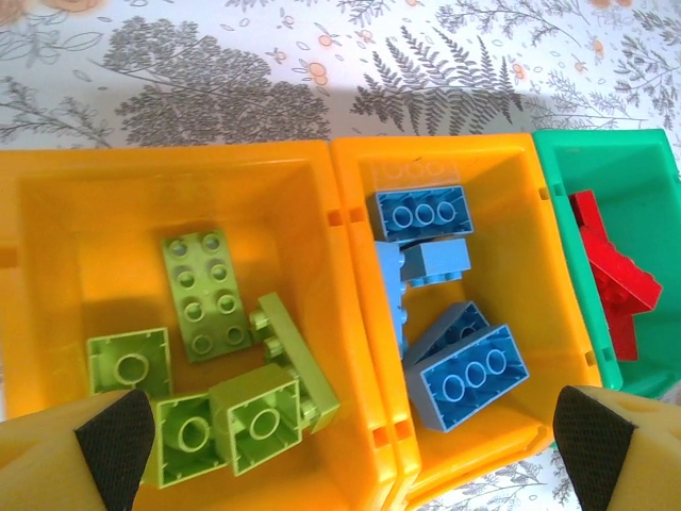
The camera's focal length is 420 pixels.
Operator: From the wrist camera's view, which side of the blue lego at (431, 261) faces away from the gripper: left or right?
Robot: Right.
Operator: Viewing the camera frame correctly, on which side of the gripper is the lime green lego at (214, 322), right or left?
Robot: Left.
